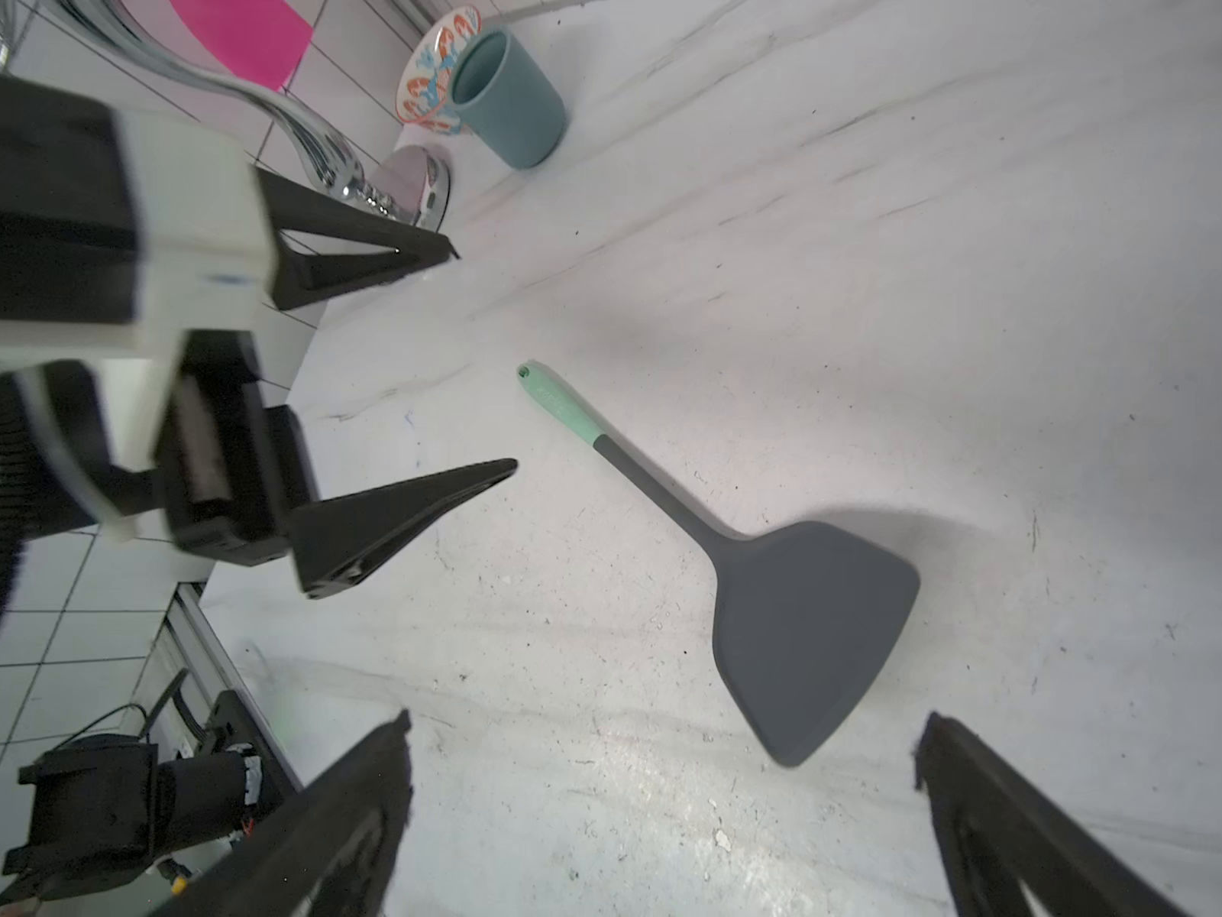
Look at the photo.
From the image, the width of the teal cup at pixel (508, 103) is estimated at 7 centimeters.
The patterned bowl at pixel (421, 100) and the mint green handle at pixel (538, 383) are 35 centimeters apart.
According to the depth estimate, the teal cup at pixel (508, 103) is 41 centimeters from the camera.
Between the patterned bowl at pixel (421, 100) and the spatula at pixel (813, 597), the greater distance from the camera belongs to the patterned bowl.
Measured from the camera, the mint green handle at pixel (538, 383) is 39 centimeters away.
